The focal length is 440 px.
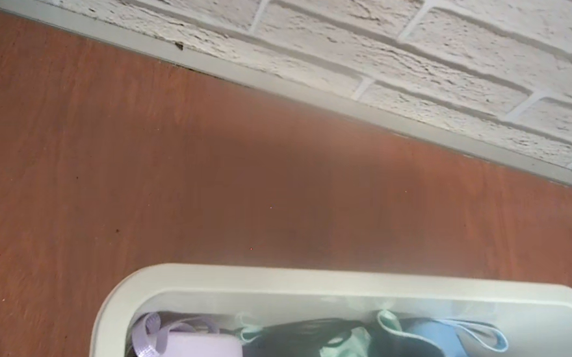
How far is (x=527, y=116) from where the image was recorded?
534mm

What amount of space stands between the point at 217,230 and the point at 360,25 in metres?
0.224

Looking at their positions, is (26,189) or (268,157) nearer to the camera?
(26,189)

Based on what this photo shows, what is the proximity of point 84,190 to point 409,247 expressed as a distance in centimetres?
29.9

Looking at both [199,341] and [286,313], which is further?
[286,313]

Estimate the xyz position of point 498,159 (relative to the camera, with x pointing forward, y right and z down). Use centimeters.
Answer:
(55.4, 24.8, -1.9)

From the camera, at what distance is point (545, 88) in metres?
0.496

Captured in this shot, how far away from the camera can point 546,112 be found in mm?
528

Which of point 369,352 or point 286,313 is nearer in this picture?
point 286,313

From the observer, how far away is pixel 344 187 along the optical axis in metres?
0.431

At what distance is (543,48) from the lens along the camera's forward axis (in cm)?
44.8

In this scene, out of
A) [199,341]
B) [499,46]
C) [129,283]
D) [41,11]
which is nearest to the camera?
[129,283]

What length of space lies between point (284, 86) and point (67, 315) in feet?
0.978

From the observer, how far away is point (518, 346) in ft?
1.017

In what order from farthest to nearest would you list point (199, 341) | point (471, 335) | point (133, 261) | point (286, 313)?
point (133, 261), point (471, 335), point (286, 313), point (199, 341)

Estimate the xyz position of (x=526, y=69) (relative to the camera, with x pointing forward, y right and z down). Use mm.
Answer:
(472, 236, -101)

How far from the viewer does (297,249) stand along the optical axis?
0.386 m

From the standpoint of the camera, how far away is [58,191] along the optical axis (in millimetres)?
323

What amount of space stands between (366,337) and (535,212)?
33.2 cm

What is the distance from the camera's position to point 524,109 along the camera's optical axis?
0.522m

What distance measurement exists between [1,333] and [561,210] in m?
0.569

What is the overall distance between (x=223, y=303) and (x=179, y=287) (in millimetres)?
32

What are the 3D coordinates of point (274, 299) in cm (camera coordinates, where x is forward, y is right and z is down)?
(21.7, -0.7, 5.7)
